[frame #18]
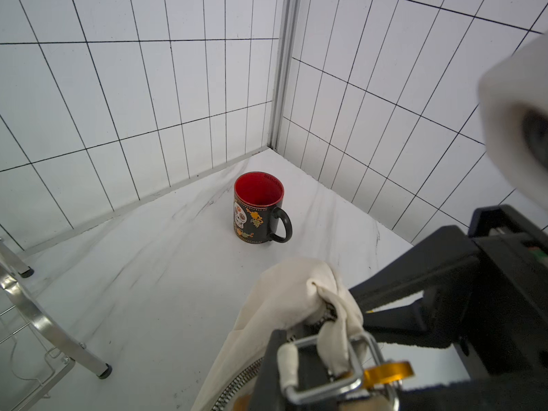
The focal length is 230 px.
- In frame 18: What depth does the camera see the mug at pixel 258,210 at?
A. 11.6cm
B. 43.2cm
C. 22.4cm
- B
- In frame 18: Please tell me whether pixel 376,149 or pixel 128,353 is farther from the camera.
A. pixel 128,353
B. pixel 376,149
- B
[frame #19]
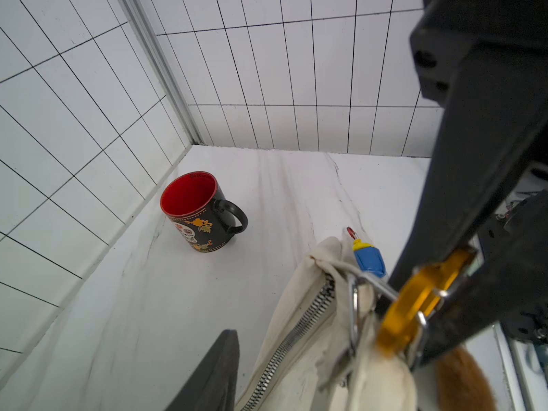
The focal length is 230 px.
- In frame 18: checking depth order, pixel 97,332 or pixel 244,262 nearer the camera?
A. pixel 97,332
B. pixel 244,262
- A
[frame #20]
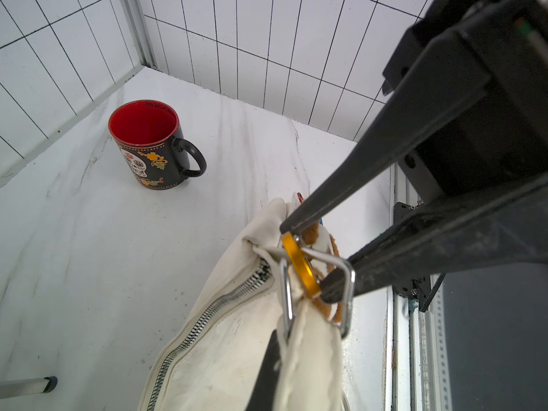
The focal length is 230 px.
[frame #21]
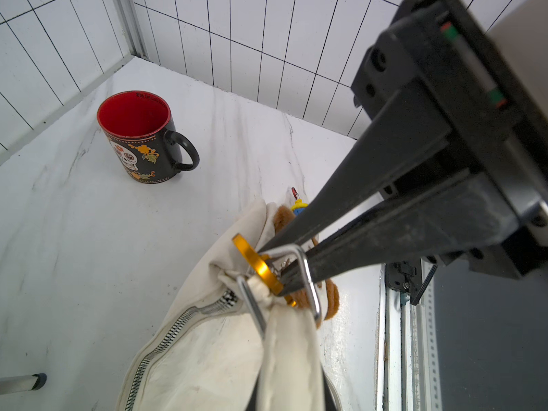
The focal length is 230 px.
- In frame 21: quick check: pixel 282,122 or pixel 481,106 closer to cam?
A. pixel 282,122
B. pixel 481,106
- B
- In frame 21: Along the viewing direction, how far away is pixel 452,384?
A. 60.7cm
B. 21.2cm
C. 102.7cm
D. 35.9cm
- D
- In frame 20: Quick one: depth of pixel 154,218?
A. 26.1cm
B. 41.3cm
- B
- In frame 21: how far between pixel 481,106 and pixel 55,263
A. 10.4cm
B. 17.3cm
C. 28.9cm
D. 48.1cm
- D
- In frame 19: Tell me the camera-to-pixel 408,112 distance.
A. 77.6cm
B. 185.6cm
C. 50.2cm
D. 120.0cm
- C
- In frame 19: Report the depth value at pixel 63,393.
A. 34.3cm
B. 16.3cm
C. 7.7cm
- A
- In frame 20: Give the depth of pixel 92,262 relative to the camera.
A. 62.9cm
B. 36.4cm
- B
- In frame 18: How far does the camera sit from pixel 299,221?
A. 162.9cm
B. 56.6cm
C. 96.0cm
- B
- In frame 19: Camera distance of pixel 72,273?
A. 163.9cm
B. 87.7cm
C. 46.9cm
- C
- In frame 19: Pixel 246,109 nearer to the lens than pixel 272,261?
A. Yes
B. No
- B
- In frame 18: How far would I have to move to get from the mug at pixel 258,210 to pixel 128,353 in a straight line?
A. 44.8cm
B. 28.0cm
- B
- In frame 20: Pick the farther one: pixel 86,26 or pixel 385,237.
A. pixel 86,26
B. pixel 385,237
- A
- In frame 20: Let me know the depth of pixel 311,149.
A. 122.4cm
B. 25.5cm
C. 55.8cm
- C
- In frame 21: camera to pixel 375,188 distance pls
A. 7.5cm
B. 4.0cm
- A
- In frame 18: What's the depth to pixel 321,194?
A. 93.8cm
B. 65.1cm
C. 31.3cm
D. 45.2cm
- B
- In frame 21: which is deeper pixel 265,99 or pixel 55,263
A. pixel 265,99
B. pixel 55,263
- A
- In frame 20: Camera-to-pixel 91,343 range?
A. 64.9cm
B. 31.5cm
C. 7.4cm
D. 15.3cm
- B
